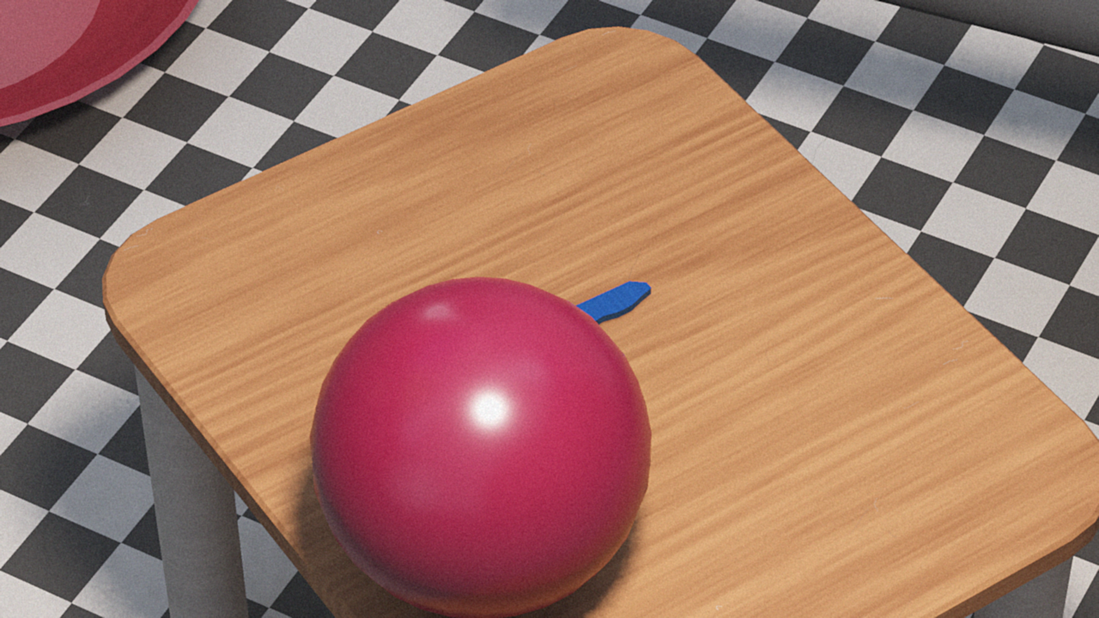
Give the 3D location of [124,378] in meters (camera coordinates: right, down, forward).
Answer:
(-0.115, 0.019, 0.877)

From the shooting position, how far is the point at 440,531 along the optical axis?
0.601 meters

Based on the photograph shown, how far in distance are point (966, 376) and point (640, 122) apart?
0.105 m

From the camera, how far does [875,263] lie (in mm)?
712

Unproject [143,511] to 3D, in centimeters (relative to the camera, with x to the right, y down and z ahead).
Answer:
(-10.6, 5.3, 84.4)

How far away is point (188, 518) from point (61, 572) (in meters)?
0.089

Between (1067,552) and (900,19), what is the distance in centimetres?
34.6

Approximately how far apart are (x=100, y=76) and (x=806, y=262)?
290 millimetres

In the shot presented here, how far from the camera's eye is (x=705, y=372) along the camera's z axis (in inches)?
27.15

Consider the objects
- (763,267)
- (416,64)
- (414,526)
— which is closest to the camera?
(414,526)

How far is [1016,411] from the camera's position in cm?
68.1

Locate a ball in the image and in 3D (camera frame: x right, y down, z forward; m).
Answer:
(481, 448), at (-0.013, 0.026, 0.597)

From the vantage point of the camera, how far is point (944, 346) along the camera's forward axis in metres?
0.694

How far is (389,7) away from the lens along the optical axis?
0.983 meters

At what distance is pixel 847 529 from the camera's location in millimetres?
659

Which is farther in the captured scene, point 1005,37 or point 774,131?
point 1005,37

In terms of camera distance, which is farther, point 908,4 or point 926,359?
point 908,4

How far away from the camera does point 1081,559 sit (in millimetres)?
831
